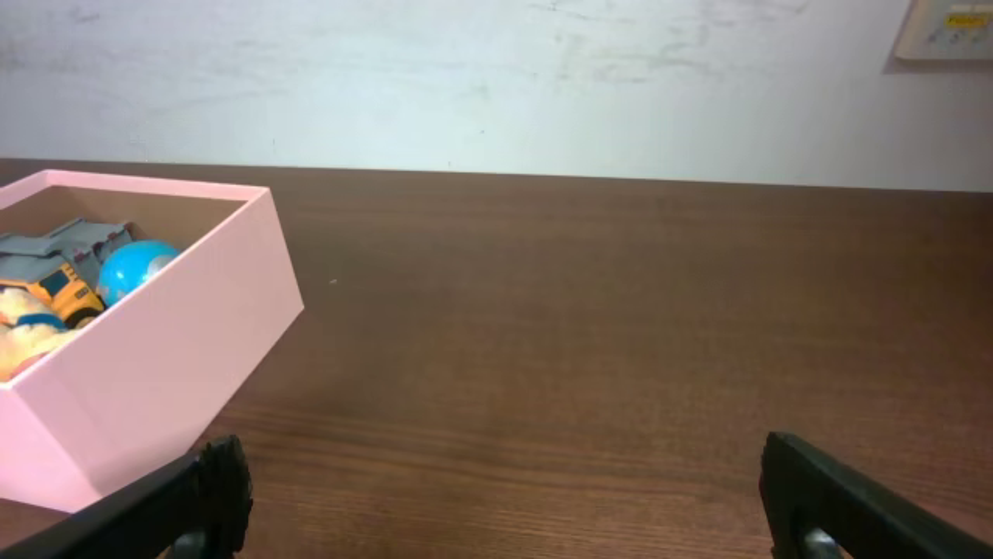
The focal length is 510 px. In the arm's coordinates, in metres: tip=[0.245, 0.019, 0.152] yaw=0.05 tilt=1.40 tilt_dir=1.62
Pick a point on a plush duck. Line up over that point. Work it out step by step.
Plush duck: pixel (33, 328)
Spot straight below the gripper: below the image
Gap right in the image: about -0.269 m
Gap up in the image: about 0.164 m
Image right, in the arm's axes = (cos(yaw), sin(yaw)) = (cos(0.05), sin(0.05)) = (0.999, 0.050)
Image up, in the arm's axes = (-sin(yaw), cos(yaw)) = (-0.050, 0.999)
Move = gap right * image right + gap up * image up = -0.269 * (0.999, 0.050) + 0.164 * (-0.050, 0.999) = (-0.277, 0.150) m
New position = tip + move = (0.245, 0.019) + (-0.277, 0.150) = (-0.032, 0.169) m
Length of the move = sqrt((-0.277)^2 + 0.150^2) = 0.315 m
Lined up before moving (within 0.02 m)? 0.315 >= 0.02, so no
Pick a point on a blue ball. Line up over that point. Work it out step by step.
Blue ball: pixel (143, 256)
Spot straight below the gripper: below the image
Gap right in the image: about -0.237 m
Gap up in the image: about 0.227 m
Image right, in the arm's axes = (cos(yaw), sin(yaw)) = (cos(0.05), sin(0.05)) = (0.999, 0.050)
Image up, in the arm's axes = (-sin(yaw), cos(yaw)) = (-0.050, 0.999)
Move = gap right * image right + gap up * image up = -0.237 * (0.999, 0.050) + 0.227 * (-0.050, 0.999) = (-0.248, 0.215) m
New position = tip + move = (0.245, 0.019) + (-0.248, 0.215) = (-0.003, 0.234) m
Length of the move = sqrt((-0.248)^2 + 0.215^2) = 0.328 m
Lined up before moving (within 0.02 m)? 0.328 >= 0.02, so no
